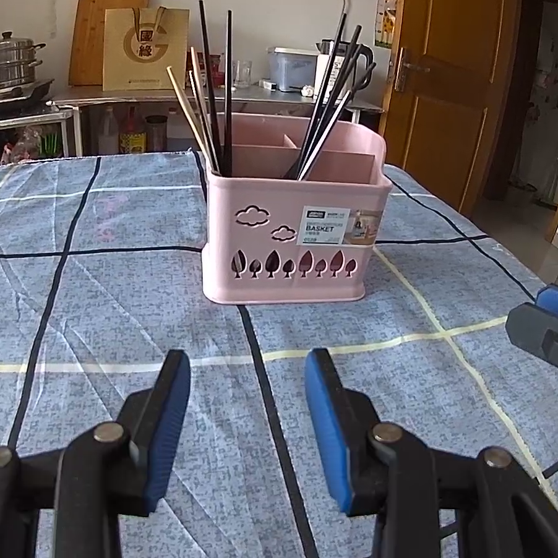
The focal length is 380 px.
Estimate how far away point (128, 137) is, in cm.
146.4
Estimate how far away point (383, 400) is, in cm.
23.9
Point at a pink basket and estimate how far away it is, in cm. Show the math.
Position in the image: (279, 240)
Opposite edges: (207, 206), (380, 220)
Apparent span = sqrt((380 - 207)^2 + (220 - 206)^2) = 174 px
Real span: about 13.8 cm
Distance = focal length * real span / apparent span = 380 * 13.8 / 174 = 30.1 cm
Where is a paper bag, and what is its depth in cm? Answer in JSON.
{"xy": [145, 41], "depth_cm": 117.1}
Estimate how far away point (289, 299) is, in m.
0.325
